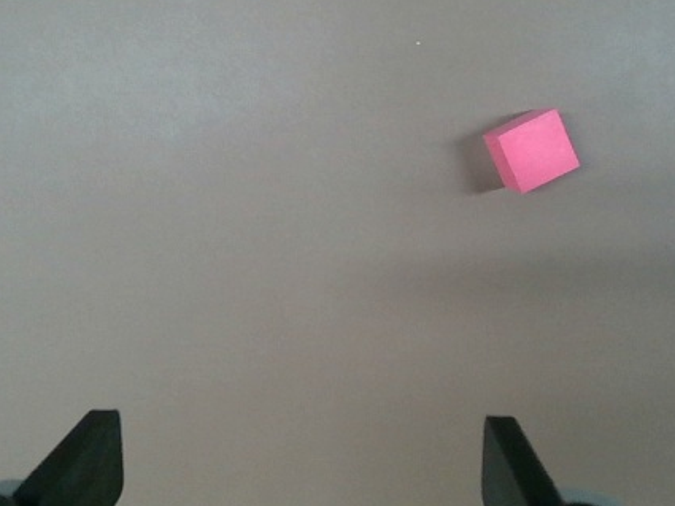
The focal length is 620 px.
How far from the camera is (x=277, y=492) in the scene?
0.707 m

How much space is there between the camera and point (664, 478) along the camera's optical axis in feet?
2.285

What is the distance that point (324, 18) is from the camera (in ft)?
1.954

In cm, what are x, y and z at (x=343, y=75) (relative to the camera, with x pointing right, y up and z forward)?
(0.6, 17.8, 60.7)

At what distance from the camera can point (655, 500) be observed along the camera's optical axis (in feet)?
2.304

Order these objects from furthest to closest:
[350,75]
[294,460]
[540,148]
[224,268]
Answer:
[294,460] → [224,268] → [350,75] → [540,148]

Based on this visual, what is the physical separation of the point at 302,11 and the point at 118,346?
403 millimetres

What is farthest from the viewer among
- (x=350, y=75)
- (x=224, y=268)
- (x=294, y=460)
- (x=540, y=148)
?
(x=294, y=460)

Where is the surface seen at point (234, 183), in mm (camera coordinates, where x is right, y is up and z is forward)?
(-106, 73, 633)

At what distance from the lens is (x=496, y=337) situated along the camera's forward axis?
0.664m

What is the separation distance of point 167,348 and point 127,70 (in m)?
0.294

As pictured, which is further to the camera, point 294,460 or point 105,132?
point 294,460

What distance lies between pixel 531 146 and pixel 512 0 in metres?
0.153

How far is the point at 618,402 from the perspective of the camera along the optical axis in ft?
2.224

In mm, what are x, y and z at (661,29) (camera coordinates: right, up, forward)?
(321, 222, 592)

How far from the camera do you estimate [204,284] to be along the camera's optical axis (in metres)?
0.657

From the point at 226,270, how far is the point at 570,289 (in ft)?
1.196

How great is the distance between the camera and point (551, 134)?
1.830 ft

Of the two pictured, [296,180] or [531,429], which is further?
[531,429]

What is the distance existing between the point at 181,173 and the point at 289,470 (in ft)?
1.143

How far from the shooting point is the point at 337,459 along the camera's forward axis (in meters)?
0.697

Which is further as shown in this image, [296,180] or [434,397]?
[434,397]

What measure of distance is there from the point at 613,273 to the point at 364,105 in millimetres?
316
